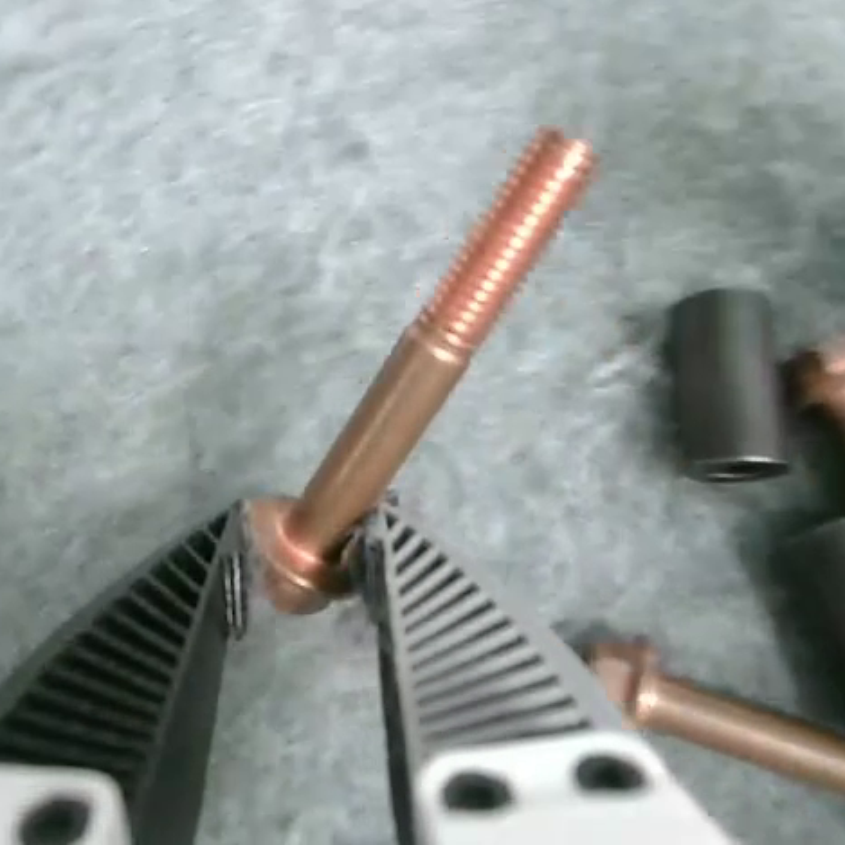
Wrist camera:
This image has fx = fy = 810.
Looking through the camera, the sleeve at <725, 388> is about 14.6 centimetres away.
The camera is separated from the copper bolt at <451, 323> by 11.4 centimetres.
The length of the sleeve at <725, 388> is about 3.6 centimetres.
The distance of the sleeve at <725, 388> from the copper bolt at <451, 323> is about 6.5 centimetres.
